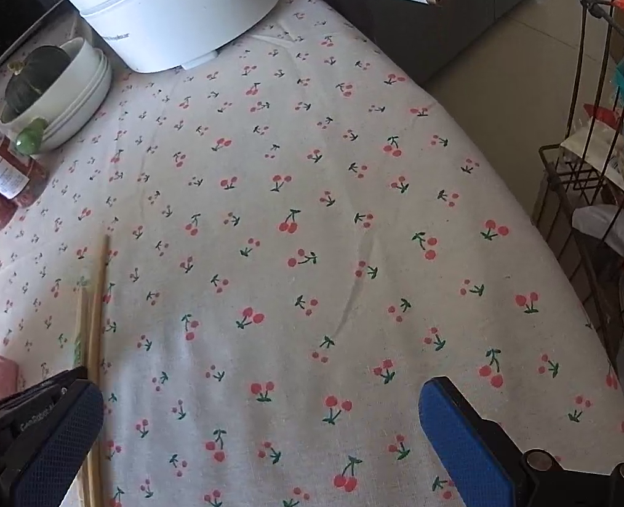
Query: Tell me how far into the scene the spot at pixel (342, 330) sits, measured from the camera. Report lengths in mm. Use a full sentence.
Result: The camera sees the spot at pixel (342, 330) at a depth of 199 mm.
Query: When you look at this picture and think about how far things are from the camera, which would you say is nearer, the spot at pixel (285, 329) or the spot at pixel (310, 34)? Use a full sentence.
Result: Between the spot at pixel (285, 329) and the spot at pixel (310, 34), the one closer to the camera is the spot at pixel (285, 329).
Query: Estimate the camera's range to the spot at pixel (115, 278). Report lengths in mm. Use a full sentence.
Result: The spot at pixel (115, 278) has a depth from the camera of 263 mm.
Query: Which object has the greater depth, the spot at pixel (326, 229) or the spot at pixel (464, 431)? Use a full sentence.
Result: As for the spot at pixel (326, 229) and the spot at pixel (464, 431), the farther away is the spot at pixel (326, 229).
